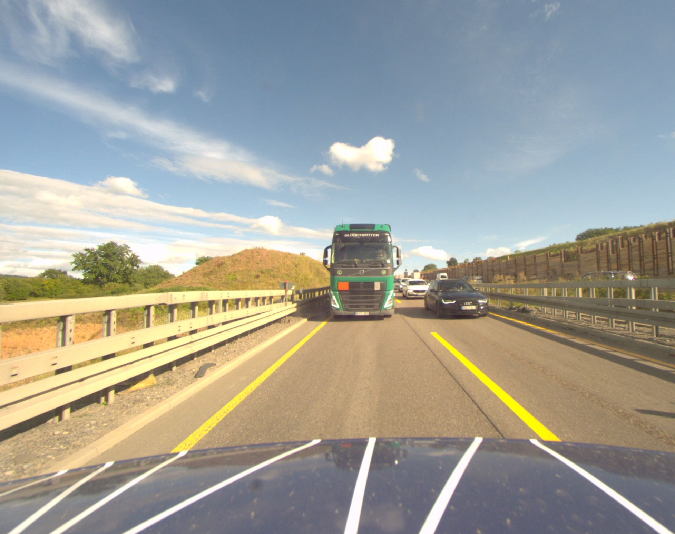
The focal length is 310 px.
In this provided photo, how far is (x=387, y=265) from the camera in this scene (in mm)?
11738

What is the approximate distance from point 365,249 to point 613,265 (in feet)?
91.5

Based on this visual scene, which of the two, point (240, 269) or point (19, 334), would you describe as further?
point (240, 269)

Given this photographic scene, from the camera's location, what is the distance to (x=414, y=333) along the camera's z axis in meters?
9.10

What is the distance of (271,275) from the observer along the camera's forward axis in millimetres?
76269

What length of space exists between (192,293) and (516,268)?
4472 cm

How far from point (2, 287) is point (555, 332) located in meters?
104

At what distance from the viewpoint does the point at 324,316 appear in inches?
581

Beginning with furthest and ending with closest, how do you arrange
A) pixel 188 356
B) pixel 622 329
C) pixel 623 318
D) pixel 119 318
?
pixel 622 329 > pixel 623 318 > pixel 188 356 > pixel 119 318

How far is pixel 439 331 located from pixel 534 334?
2.61 m

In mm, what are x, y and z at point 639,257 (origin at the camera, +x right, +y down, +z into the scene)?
(25282, -835, 23630)

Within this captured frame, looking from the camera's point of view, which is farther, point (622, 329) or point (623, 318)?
point (622, 329)

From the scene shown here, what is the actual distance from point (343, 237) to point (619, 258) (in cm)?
2899

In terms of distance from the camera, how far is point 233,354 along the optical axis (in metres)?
7.18

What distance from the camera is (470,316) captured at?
12.3 meters

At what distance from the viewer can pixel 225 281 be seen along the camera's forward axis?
240 ft

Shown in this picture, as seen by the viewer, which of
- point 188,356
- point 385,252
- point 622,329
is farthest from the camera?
point 385,252

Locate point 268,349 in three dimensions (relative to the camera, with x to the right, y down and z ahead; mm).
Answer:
(-1623, 1981, 7734)

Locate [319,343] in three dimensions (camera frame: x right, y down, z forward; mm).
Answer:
(-446, 2040, 8401)

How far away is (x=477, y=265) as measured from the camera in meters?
64.4

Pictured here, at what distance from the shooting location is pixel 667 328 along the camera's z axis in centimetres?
566

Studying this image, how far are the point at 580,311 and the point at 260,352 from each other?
29.3ft
